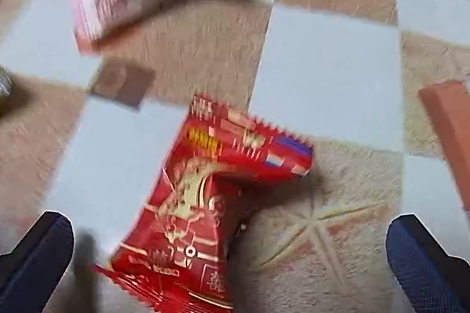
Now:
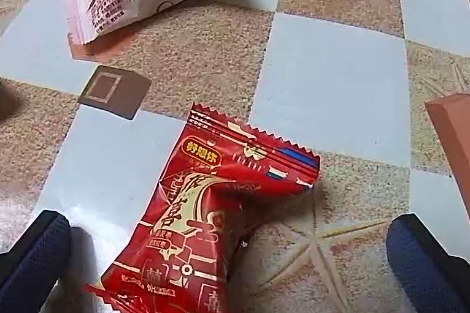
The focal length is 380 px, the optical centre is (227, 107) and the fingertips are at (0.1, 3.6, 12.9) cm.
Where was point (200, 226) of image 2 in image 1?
[202, 211]
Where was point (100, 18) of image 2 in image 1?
[105, 13]
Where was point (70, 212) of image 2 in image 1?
[79, 199]
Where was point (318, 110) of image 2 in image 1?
[315, 99]
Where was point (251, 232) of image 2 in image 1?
[251, 215]
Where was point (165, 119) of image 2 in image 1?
[169, 109]
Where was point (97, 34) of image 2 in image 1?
[102, 29]
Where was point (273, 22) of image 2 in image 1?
[271, 14]
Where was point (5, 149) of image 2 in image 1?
[17, 141]
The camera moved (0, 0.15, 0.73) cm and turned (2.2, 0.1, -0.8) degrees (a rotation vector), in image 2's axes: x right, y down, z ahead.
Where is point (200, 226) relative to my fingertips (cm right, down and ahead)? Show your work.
Same point in image 1: (202, 211)
Lens distortion: small
Corrected for the turn = (202, 211) rotated by (-2.2, -0.1, 0.8) degrees = (199, 227)
Shift in x = 199 - 200 = -1 px, too small to triangulate
Depth by eye ~ 8.8 cm
Right of the camera = (x - centre x) * depth / focal length = (200 - 227) * 8.8 / 380 = -0.6 cm
Down from the camera = (y - centre y) * depth / focal length = (226 - 107) * 8.8 / 380 = 2.8 cm
Offset = (right, down, depth) - fingertips = (-0.6, 2.8, 8.8) - (0.1, 3.6, 12.9) = (-0.7, -0.8, -4.1) cm
Between the fingers? maybe
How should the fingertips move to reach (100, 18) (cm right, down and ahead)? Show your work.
Same point in image 1: (105, 13)
Lens distortion: small
Corrected for the turn = (105, 13) rotated by (-2.2, -0.1, 0.8) degrees = (107, 27)
Shift in y = 27 - 18 = 9 px, too small to triangulate
Depth by eye ~ 14.5 cm
Right of the camera ~ -5.2 cm
Down from the camera ~ -3.6 cm
Offset = (right, down, depth) - fingertips = (-5.2, -3.6, 14.5) - (0.1, 3.6, 12.9) = (-5.3, -7.2, 1.6) cm
Between the fingers? no
